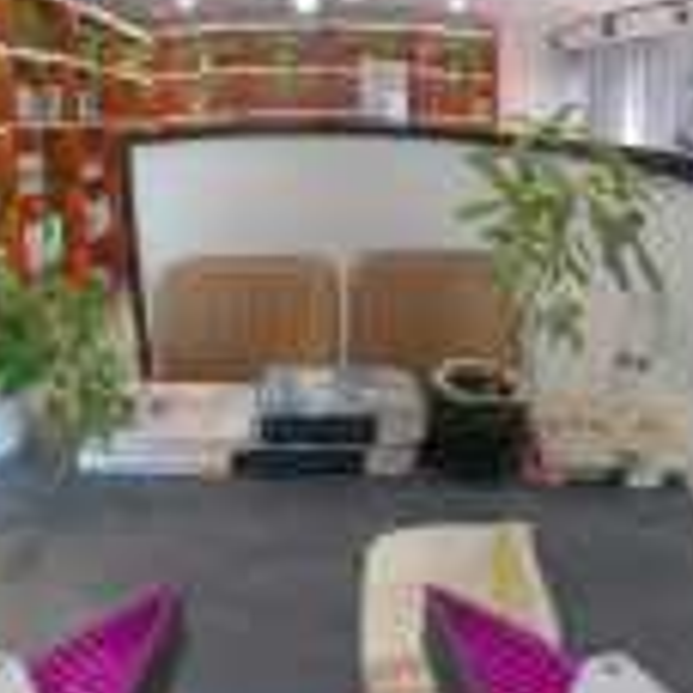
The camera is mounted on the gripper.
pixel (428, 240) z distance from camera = 167.7 cm
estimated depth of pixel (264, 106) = 447.1 cm
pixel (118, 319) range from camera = 350.0 cm
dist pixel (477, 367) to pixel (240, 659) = 47.8 cm
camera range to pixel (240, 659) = 39.9 cm
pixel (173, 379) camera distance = 115.5 cm
